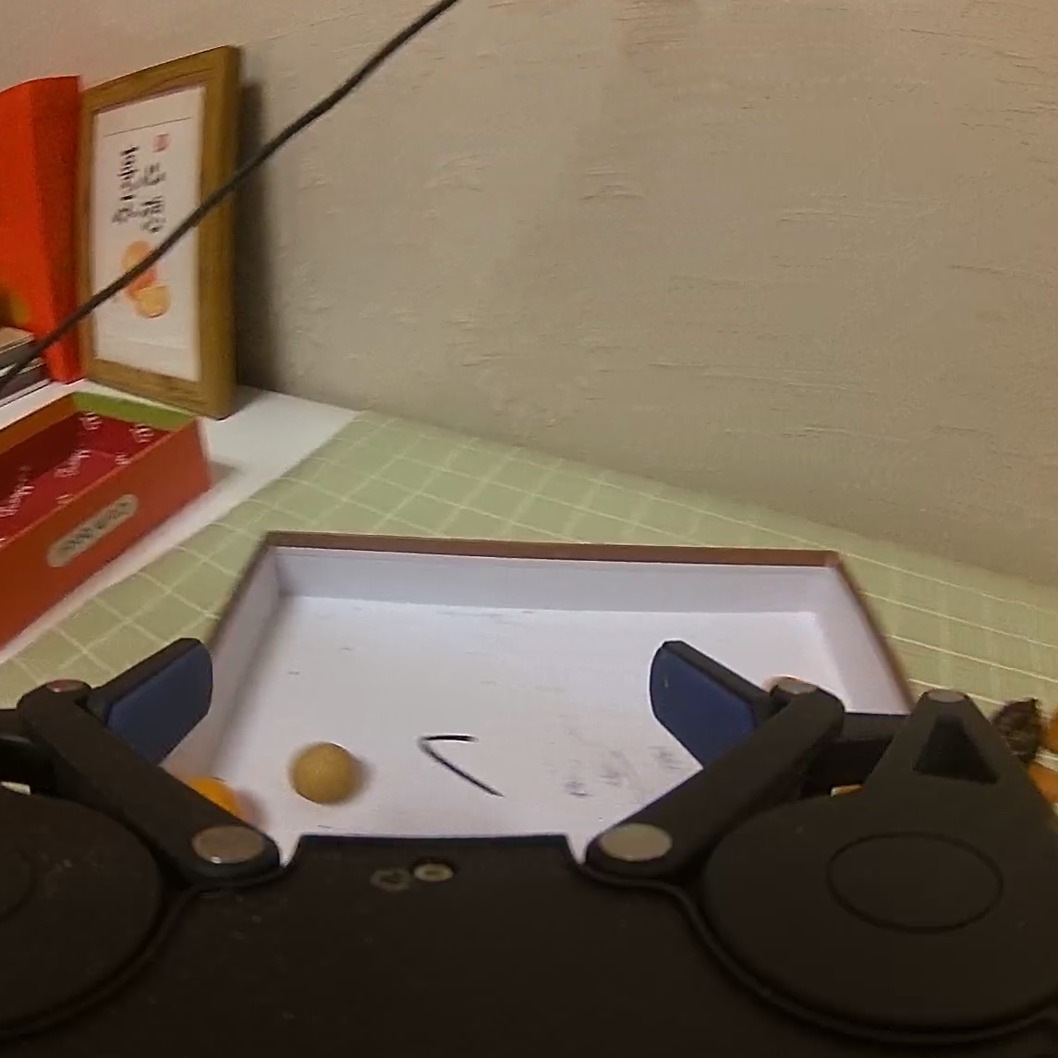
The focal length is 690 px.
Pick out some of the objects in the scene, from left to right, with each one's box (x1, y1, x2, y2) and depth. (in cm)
1. wooden picture frame: [76, 47, 238, 418]; 55.2 cm
2. orange fruit: [130, 285, 171, 319]; 61.5 cm
3. white shallow box: [164, 534, 911, 853]; 32.4 cm
4. round tan ball: [289, 743, 362, 804]; 26.0 cm

